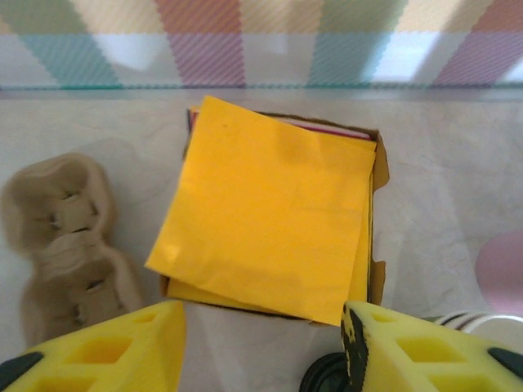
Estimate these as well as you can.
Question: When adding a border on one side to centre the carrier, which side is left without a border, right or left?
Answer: right

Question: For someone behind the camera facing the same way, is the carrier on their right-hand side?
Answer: no

